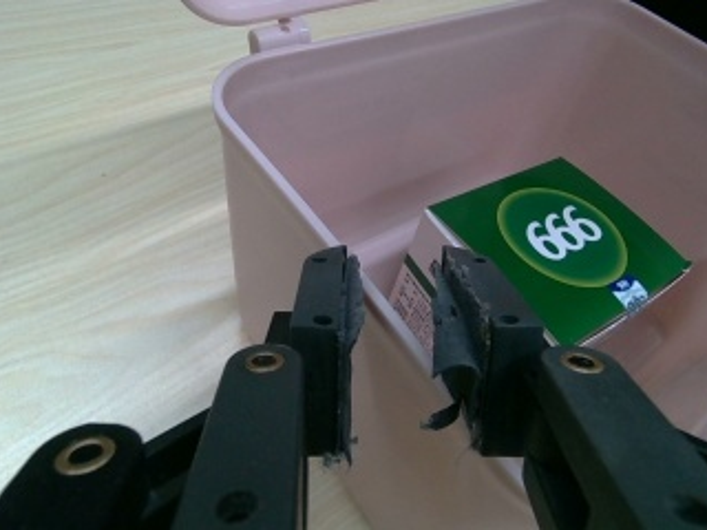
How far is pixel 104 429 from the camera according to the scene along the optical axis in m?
0.061

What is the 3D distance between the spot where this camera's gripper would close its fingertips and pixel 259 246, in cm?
6.4

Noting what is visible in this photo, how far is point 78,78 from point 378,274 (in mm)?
254

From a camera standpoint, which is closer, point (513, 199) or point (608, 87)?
point (513, 199)

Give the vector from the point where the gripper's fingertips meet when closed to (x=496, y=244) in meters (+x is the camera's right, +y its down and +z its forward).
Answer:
(0.044, -0.016, 0.070)

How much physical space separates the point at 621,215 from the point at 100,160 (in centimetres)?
28.4

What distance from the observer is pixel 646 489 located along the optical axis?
4.8 cm

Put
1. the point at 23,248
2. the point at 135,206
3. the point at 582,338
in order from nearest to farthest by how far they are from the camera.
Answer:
the point at 582,338 → the point at 23,248 → the point at 135,206

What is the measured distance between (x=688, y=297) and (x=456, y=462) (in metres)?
0.232

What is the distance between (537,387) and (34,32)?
1.424 ft

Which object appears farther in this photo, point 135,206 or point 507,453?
point 135,206

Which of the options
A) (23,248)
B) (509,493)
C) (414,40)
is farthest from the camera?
(23,248)

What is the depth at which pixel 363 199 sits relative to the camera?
245 mm

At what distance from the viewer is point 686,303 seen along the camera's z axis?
0.260 m

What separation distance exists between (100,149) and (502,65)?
23.7cm

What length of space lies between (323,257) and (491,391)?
39 millimetres

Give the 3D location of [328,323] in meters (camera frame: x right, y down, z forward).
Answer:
(-0.004, 0.009, 0.078)

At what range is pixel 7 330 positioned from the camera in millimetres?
217

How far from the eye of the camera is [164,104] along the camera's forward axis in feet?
1.073

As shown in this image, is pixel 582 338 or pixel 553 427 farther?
pixel 582 338

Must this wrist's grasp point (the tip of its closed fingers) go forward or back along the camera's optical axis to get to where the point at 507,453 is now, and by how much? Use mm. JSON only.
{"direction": "back", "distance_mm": 34}

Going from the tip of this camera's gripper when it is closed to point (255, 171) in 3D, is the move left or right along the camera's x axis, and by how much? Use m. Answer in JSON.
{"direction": "left", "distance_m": 0.033}

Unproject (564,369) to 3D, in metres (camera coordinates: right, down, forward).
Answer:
(0.030, 0.015, 0.068)

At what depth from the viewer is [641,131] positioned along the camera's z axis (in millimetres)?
245

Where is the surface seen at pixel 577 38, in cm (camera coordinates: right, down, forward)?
(11.5, -11.6, 24.3)

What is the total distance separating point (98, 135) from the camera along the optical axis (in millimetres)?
300

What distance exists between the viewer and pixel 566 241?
190 mm
